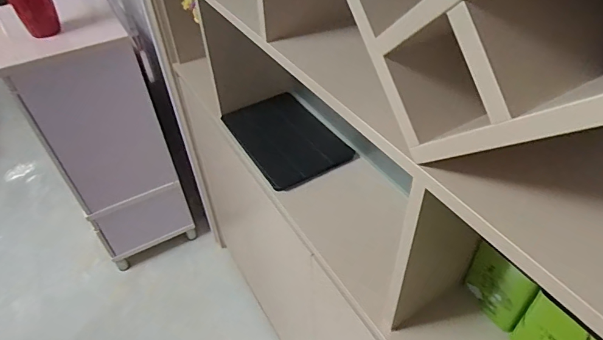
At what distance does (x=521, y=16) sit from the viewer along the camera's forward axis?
30.4cm

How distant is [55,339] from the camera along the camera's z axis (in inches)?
69.54

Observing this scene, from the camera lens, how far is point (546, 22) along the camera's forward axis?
1.009 ft

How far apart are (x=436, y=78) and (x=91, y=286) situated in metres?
1.84

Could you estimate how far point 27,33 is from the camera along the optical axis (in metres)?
1.20

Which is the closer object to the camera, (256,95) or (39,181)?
(256,95)

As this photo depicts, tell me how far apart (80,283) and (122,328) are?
32.0 cm

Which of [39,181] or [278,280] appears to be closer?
[278,280]

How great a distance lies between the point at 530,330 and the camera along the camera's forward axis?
0.54 metres

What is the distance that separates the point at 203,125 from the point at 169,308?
81.4 centimetres

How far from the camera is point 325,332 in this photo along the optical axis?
135.4cm

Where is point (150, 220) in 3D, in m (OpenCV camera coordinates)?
(-0.626, 0.211, 1.706)

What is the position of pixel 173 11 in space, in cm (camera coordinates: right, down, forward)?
(-34.8, -43.1, 112.2)

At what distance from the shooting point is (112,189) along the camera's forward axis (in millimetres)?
1557

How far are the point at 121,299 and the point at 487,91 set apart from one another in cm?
190.3

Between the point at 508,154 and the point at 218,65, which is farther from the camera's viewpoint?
the point at 218,65

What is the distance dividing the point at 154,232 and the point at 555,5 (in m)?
1.70

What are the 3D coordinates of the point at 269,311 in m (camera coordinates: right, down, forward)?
(-0.129, 0.574, 1.660)

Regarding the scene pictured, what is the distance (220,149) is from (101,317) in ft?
3.14

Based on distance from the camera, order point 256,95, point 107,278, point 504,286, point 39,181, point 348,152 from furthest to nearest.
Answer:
point 39,181 → point 107,278 → point 256,95 → point 348,152 → point 504,286

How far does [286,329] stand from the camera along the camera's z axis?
1545 mm

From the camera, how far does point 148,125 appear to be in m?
1.48

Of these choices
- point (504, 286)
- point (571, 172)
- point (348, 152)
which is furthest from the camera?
point (348, 152)
